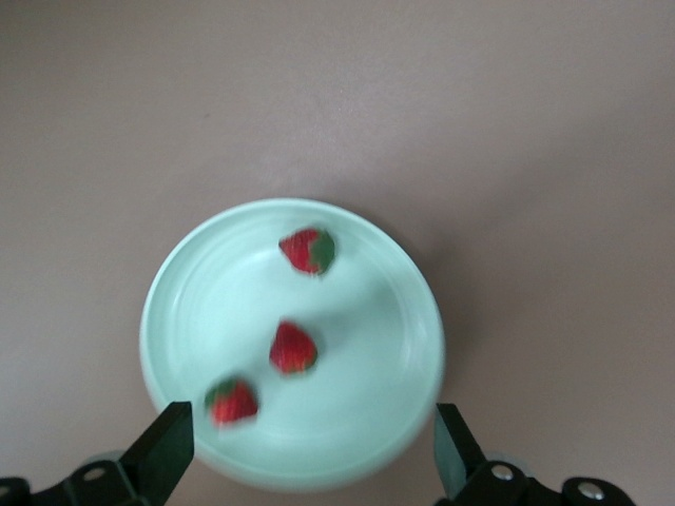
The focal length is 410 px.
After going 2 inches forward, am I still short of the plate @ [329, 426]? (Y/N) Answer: Y
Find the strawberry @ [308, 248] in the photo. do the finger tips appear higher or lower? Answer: In the photo, the finger tips appear lower than the strawberry @ [308, 248].
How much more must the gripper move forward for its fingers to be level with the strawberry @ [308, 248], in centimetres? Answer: Around 9.5 centimetres to go.
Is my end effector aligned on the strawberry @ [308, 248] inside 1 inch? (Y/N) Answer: N
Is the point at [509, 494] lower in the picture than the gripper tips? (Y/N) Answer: Y.
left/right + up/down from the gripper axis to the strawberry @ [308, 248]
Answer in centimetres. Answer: Shift 1.0 centimetres to the left and 6.0 centimetres up.
